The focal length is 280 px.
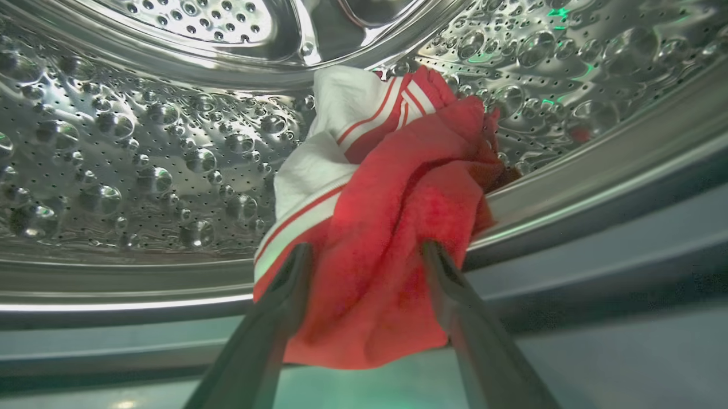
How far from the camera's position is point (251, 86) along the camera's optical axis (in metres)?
0.298

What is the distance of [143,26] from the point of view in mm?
252

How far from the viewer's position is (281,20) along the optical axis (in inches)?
10.46

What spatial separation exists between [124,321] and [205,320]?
3.3 cm

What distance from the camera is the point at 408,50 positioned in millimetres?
267

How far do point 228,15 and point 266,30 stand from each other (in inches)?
1.35

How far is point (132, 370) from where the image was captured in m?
0.103

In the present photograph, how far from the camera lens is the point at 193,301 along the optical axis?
0.392ft

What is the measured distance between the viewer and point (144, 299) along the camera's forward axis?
116 mm

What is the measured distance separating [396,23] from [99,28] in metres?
0.266

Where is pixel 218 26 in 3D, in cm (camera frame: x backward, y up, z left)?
(-26.4, 16.6, 13.6)

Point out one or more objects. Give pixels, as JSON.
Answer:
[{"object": "drum", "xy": [140, 164]}, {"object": "red garment", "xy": [397, 193]}, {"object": "grey seal", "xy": [615, 239]}]

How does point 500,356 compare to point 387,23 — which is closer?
point 500,356

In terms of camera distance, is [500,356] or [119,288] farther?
[119,288]

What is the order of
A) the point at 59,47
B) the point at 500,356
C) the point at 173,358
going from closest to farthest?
the point at 500,356, the point at 173,358, the point at 59,47

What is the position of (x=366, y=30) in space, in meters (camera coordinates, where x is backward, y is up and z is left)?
(-0.274, 0.166, -0.002)

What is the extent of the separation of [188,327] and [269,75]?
267mm

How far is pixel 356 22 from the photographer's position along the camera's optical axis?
0.885ft
